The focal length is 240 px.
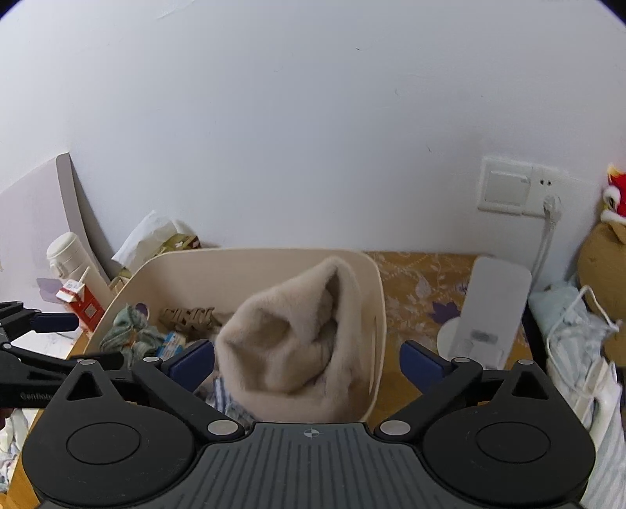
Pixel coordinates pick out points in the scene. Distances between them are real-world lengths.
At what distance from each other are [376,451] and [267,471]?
2.6 cm

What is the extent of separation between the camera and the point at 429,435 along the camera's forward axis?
46 millimetres

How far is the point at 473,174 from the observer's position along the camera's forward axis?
31.0 cm

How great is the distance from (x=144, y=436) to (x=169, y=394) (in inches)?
0.89

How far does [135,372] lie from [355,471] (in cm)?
8.2

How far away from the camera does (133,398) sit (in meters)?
0.065

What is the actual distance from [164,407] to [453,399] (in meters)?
0.092

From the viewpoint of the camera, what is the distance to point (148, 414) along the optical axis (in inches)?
1.89

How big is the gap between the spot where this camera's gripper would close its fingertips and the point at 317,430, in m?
0.077

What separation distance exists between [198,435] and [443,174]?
413mm

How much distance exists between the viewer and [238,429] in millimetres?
51

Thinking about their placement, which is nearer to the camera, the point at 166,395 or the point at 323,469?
the point at 323,469

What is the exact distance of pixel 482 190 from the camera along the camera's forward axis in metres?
0.319

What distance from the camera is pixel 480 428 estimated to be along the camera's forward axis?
0.139 ft

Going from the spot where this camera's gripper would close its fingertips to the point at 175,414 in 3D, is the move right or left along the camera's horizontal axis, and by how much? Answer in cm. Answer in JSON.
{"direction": "left", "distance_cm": 4.2}

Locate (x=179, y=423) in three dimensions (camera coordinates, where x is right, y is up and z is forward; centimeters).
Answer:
(-3.6, -4.3, 4.8)

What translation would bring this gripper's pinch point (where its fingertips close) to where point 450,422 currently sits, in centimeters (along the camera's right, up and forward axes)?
(3.7, -0.6, -8.1)

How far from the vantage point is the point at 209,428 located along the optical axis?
0.049m

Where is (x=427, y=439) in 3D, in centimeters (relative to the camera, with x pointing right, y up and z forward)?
(2.9, -4.4, 4.5)

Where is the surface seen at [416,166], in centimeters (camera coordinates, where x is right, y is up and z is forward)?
(16.1, 15.6, 33.2)

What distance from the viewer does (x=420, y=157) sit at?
322 mm

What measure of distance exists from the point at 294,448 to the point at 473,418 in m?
0.050
